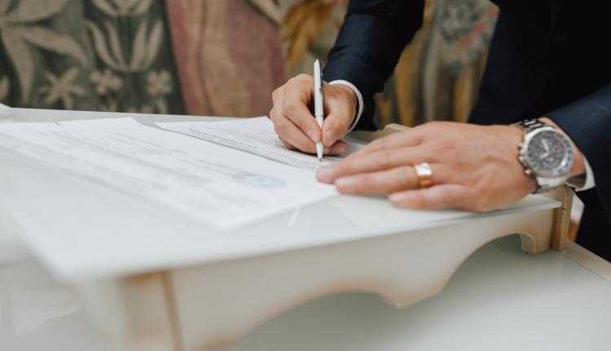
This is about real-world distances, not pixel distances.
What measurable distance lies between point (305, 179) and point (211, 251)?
183mm

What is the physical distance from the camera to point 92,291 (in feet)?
0.91

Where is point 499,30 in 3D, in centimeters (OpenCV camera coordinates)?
(43, -32, 95)

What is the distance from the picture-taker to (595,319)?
0.39 metres

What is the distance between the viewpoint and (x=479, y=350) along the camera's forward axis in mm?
356

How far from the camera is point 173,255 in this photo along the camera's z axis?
245 mm

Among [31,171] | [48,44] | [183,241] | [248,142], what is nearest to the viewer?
[183,241]

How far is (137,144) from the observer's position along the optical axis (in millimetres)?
514

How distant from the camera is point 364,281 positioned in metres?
0.34

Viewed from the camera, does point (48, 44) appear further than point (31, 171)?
Yes

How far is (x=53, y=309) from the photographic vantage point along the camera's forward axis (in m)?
0.43

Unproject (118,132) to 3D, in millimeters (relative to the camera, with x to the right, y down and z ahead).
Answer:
(-255, -58, 583)

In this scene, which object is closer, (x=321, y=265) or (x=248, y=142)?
(x=321, y=265)

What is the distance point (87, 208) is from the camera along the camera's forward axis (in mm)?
300

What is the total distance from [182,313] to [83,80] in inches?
39.8

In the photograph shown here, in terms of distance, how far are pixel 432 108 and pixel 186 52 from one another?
2.76ft

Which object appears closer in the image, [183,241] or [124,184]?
[183,241]

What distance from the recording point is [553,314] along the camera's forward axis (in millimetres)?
400

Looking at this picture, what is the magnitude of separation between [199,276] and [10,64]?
1.03m

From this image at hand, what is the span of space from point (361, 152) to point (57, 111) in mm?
606

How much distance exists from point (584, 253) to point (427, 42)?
110 centimetres

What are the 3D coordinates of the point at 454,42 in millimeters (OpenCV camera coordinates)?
(500, -446, 1433)

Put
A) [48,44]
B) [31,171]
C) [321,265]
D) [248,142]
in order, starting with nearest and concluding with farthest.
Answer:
[321,265] → [31,171] → [248,142] → [48,44]
